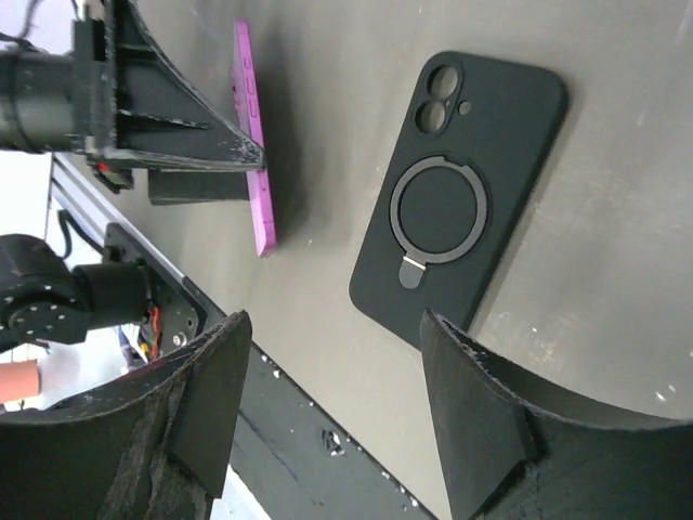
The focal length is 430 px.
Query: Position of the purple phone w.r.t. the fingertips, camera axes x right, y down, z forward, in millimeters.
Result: [-58, -137, 106]
